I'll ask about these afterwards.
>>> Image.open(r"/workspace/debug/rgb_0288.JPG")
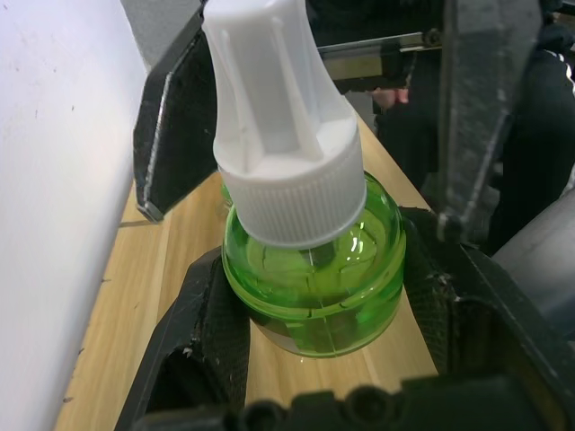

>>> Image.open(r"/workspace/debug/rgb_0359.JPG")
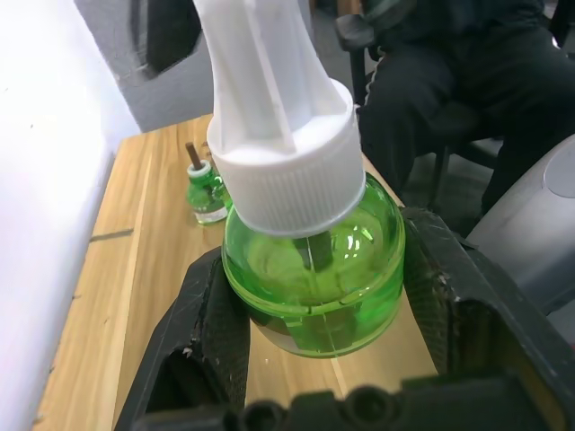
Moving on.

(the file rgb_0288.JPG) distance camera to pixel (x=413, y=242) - 0.07m.
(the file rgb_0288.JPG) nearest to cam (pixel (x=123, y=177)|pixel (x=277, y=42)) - Pixel (x=277, y=42).
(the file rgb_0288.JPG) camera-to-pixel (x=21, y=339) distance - 0.24m.
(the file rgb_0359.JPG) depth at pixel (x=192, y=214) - 0.34m.
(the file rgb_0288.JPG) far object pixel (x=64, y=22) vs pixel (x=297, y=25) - Pixel (x=64, y=22).
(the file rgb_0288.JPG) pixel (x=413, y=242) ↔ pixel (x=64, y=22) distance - 0.42m.
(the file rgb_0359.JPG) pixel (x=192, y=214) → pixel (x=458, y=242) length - 0.30m.
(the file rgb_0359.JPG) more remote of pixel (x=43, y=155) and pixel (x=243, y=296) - Pixel (x=43, y=155).
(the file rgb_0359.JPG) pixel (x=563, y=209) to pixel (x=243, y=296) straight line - 0.30m.
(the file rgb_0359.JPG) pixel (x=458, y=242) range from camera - 0.07m.
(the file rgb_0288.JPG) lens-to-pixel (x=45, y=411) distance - 0.25m.
